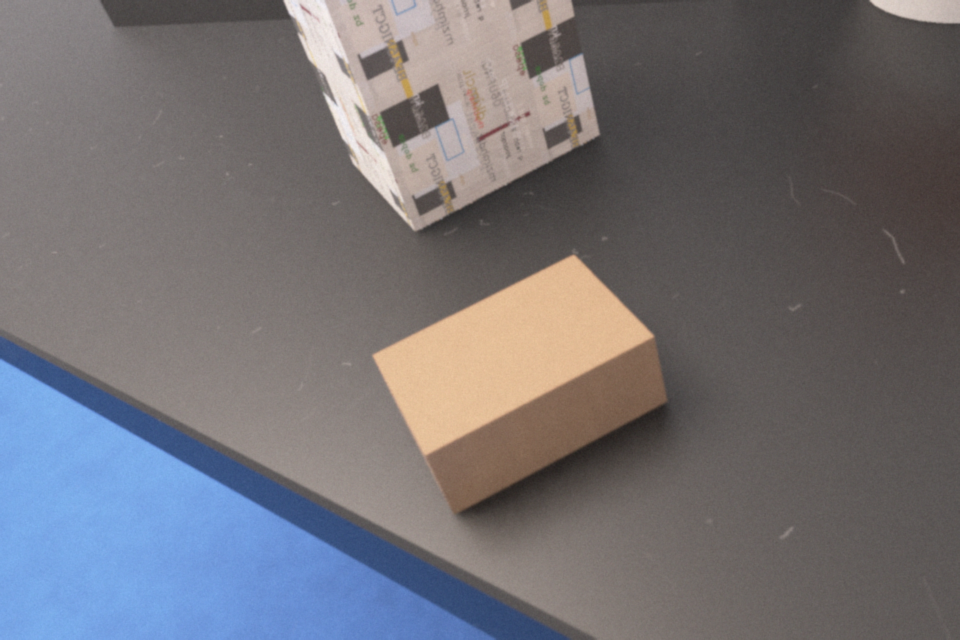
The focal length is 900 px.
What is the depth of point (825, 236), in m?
0.262
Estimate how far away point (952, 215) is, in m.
0.254
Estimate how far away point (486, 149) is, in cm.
31.7
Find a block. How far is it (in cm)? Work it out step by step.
Pixel: (522, 380)
Opposite edges: (413, 434), (636, 319)
Apparent size = √((636 − 413)² + (434 − 319)²) = 251 px
Real size ≈ 6.2 cm
Distance from the camera = focal length × real size / apparent size = 900 × 6.2 / 251 = 22.2 cm
